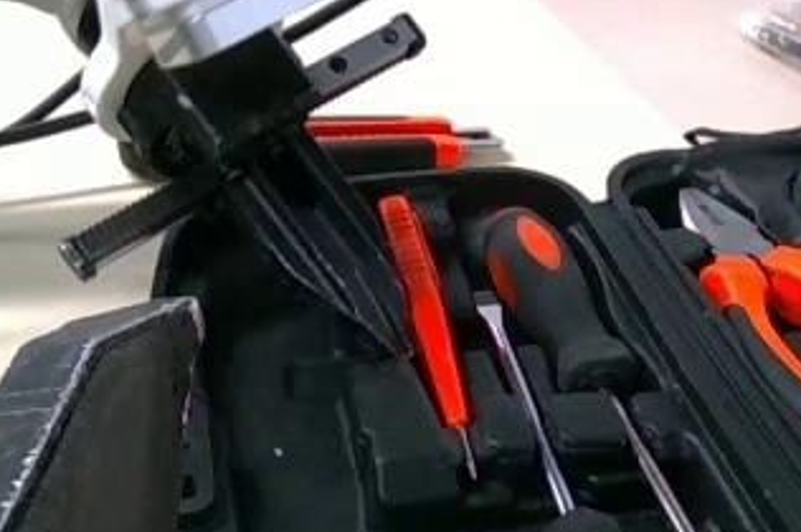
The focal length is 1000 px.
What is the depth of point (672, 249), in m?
0.321
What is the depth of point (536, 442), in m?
0.260
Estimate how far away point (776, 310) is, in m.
0.308
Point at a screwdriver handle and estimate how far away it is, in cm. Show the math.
Pixel: (538, 279)
Opposite edges: (522, 325), (587, 286)
Apparent size = √((587 - 522)² + (325 - 286)²) = 76 px
True size ≈ 2.3 cm
Distance from the camera = focal length · true size / apparent size = 1000 · 2.3 / 76 = 30.3 cm
